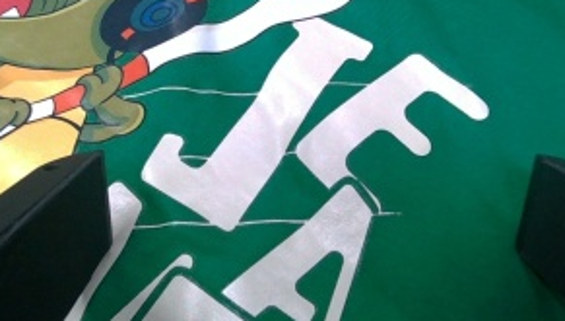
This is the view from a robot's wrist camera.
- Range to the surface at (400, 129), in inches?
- Somewhere near 4.3 in.
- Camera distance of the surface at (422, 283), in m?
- The surface at (422, 283) sits about 0.093 m away.
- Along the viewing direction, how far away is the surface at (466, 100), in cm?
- Roughly 11.2 cm from the viewpoint.
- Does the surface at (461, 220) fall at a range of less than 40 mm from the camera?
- no
